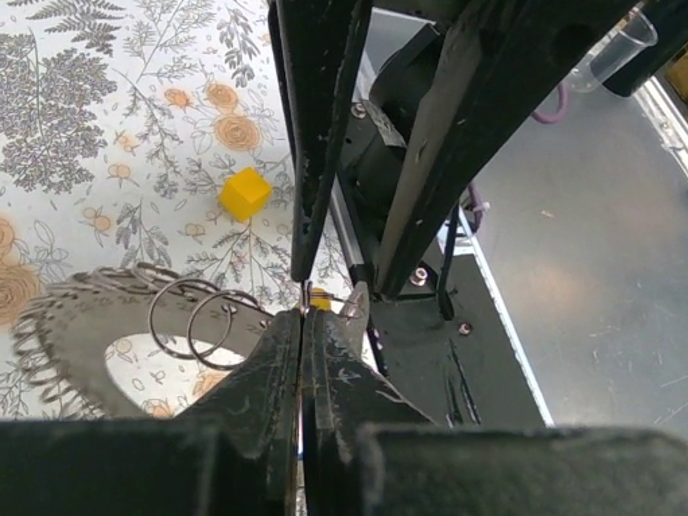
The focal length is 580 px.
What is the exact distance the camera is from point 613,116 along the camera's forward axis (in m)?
0.736

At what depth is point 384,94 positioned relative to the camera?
15.38 inches

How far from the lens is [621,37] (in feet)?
2.290

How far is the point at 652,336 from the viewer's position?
1.781 ft

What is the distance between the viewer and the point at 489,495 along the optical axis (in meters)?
0.031

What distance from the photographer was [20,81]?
0.412 m

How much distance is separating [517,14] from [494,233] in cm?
44.0

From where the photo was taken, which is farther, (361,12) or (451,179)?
(451,179)

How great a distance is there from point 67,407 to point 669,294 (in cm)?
55.2

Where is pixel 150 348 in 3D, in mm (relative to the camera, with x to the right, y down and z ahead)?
(-119, 55, 350)

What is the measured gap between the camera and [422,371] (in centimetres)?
42.0

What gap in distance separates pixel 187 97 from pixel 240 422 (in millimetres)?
439

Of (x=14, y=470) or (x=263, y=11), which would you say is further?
(x=263, y=11)

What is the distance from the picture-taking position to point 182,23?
0.515m

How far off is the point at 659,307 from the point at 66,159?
54.0cm

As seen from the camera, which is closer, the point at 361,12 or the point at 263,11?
the point at 361,12

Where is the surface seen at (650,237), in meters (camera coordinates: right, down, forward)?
(0.326, -0.022, 0.627)

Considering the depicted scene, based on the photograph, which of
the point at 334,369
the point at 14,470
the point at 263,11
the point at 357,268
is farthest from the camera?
the point at 263,11

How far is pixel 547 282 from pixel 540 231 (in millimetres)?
59

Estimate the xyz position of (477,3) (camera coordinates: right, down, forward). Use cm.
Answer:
(2.8, -5.3, 12.1)

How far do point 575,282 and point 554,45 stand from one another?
471 millimetres

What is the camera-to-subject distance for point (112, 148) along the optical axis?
0.414m

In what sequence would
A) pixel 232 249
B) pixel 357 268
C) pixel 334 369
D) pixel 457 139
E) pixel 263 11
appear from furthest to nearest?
pixel 263 11 > pixel 357 268 > pixel 232 249 > pixel 457 139 > pixel 334 369
